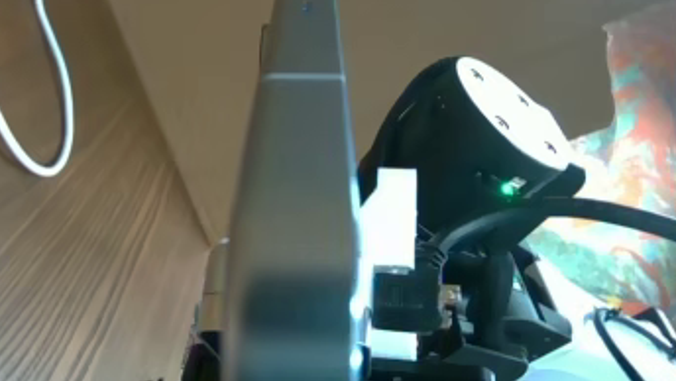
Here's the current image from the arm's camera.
How far back from the lens is pixel (40,8)? -> approx. 24.8 inches
Camera-to-pixel (73,8) range? -> approx. 28.5 inches
Quick one: depth of pixel (164,85)? -> approx. 35.4 inches
Need to know the nearer one: pixel (401,336) or pixel (671,273). -> pixel (401,336)
Tell me the distance between pixel (671,273) and pixel (427,52). -> approx. 87.2 inches
